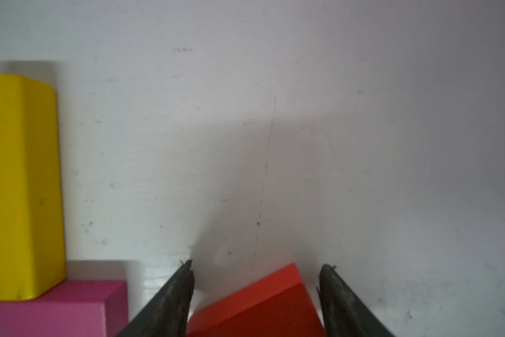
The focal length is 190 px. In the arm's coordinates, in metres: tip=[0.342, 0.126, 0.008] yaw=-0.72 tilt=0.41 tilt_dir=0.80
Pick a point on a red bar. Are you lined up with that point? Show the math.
Red bar: pixel (261, 303)
Going straight down, the gripper lands at: (261, 277)
Offset right in the picture ≈ -0.001 m
Offset up in the picture ≈ -0.002 m
Picture right, in the arm's axes = (cos(yaw), sin(yaw)) = (cos(-0.72), sin(-0.72)) = (0.752, -0.659)
Picture up, in the arm's axes = (-sin(yaw), cos(yaw)) = (0.659, 0.752)
Move = offset right × picture right + offset up × picture up = -0.001 × (0.752, -0.659) + (-0.002) × (0.659, 0.752) = (-0.002, -0.001) m
Target = tip + move = (0.342, 0.126) + (-0.002, -0.001) = (0.340, 0.125) m
Distance to move = √((-0.002)² + (-0.001)²) = 0.002 m
Lined up (within 0.02 m)? 0.002 < 0.02, so yes
